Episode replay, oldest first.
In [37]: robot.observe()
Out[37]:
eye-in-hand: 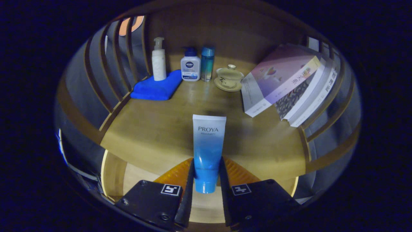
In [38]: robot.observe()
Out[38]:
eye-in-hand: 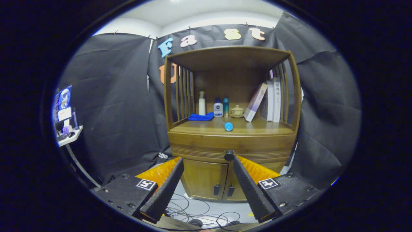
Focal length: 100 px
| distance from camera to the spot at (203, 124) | 53.1 cm |
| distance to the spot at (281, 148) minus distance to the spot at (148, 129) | -80.0 cm |
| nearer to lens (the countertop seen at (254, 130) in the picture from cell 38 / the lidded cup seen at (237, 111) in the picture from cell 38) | the countertop |
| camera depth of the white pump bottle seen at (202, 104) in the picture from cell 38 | 69.3 cm |
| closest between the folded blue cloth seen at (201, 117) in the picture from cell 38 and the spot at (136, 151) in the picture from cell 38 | the folded blue cloth seen at (201, 117) in the picture from cell 38 |
